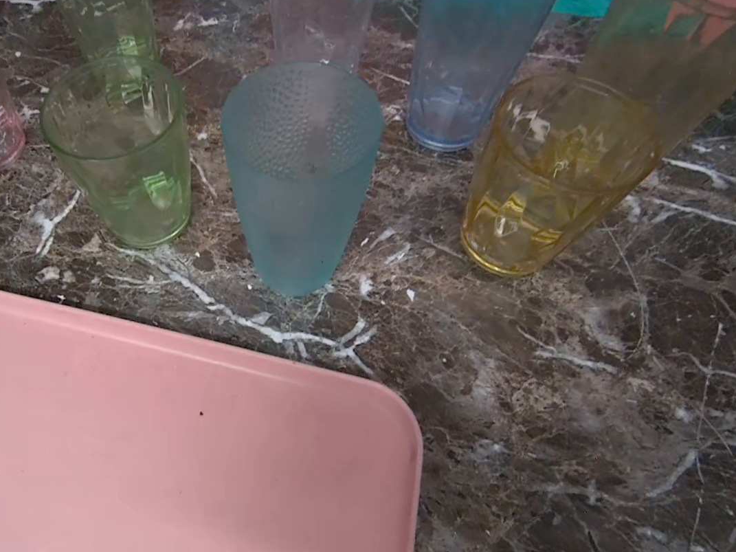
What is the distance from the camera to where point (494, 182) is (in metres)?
0.293

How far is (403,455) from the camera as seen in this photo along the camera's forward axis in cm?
26.8

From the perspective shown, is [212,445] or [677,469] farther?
[677,469]

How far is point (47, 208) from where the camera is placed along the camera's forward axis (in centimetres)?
31.8

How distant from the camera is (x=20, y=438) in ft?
0.755

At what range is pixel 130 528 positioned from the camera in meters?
0.219

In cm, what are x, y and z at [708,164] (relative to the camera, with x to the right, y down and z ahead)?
(24.9, -7.5, 43.2)

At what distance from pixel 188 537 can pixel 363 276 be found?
7.56 inches

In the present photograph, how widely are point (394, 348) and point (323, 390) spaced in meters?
0.055

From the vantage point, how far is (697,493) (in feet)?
0.959

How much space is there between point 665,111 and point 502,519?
0.231 meters

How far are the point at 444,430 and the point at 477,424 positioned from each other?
20 millimetres

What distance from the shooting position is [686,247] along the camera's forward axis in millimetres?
385

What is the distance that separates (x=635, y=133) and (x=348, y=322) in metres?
0.185

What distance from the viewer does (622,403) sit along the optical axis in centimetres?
31.3

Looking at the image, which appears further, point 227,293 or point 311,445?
point 227,293

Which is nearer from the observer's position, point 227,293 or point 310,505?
point 310,505

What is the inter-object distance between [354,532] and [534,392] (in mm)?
138

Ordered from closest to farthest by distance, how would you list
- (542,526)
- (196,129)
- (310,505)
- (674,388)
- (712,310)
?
(310,505), (542,526), (674,388), (712,310), (196,129)

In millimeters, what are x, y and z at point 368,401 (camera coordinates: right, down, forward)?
(-1, 71, 279)

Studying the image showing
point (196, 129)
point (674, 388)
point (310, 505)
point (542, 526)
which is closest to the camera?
point (310, 505)

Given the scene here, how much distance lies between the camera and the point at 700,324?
0.353 m

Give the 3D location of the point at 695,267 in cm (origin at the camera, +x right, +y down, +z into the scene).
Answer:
(21.5, -0.2, 37.7)
